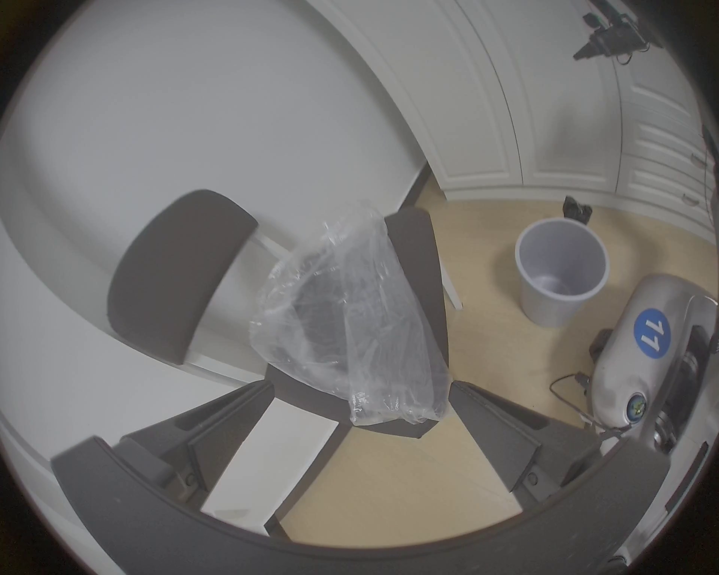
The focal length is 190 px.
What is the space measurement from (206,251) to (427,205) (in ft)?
3.465

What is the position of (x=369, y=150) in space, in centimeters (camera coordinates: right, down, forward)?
(5.2, -64.4, 78.4)

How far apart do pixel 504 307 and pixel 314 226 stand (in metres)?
0.727

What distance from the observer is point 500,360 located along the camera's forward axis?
47.4cm

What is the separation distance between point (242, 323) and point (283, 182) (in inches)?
19.80

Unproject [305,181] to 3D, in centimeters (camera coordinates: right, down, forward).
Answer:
(-19.2, -39.2, 63.9)

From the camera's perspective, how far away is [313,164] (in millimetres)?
638

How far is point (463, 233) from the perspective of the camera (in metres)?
0.779

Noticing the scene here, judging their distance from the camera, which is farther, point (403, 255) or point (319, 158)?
point (319, 158)

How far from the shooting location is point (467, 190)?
800mm

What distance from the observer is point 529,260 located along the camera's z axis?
1.409 ft

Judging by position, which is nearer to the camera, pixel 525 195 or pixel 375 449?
pixel 375 449

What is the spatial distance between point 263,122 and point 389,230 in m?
0.597

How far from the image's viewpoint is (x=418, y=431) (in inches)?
6.77

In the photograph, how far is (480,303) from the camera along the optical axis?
598mm

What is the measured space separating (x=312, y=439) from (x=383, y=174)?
1.158 metres

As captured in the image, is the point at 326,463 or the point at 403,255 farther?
the point at 326,463

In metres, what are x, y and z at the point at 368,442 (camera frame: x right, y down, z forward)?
(0.037, 0.546, 0.571)

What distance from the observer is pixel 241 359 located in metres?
0.436

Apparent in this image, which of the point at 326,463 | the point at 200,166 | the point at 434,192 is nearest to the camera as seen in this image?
the point at 200,166

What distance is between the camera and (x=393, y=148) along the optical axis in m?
0.875

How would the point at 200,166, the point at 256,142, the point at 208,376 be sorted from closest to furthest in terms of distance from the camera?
1. the point at 208,376
2. the point at 200,166
3. the point at 256,142

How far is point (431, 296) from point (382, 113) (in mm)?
1058
